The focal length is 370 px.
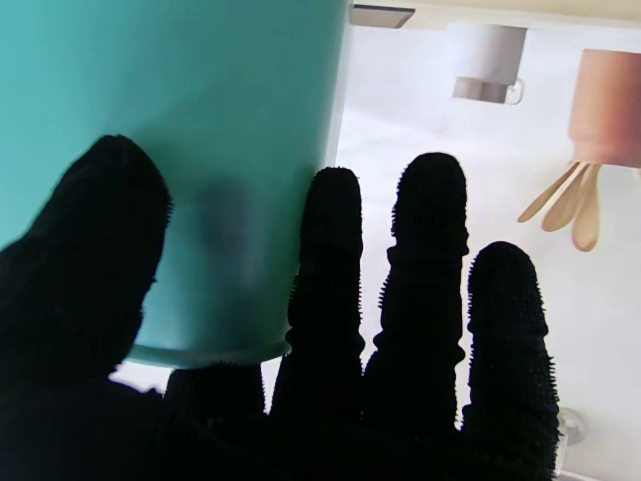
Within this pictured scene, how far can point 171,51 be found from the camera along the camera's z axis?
0.097 metres

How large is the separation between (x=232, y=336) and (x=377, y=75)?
0.337 m

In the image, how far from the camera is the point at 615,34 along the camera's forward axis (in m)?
0.329

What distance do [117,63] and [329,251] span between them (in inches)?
3.11

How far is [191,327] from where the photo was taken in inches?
3.96

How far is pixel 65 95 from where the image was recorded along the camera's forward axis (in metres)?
0.100

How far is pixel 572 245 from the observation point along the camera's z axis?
1.067ft

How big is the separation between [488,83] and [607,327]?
236 mm

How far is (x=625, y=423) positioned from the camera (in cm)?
30.2

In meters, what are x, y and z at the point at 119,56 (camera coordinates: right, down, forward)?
(-0.056, -0.051, 0.098)

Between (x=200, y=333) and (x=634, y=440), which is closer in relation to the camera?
(x=200, y=333)

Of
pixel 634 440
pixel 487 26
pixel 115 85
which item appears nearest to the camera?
pixel 115 85

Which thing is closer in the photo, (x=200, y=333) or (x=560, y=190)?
(x=200, y=333)

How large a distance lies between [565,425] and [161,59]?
15.08 inches

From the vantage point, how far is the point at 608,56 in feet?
1.086

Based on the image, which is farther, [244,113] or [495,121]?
[495,121]

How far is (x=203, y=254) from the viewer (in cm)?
10.0

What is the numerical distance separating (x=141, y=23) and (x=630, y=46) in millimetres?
407

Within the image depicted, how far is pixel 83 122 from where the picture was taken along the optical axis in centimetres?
10.0

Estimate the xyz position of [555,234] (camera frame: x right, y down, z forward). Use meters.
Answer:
(0.203, -0.005, 0.329)

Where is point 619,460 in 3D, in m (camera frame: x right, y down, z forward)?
(0.239, 0.177, 0.300)

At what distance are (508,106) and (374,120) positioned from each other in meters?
0.121

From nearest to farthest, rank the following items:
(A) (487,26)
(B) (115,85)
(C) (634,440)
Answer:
(B) (115,85) → (C) (634,440) → (A) (487,26)
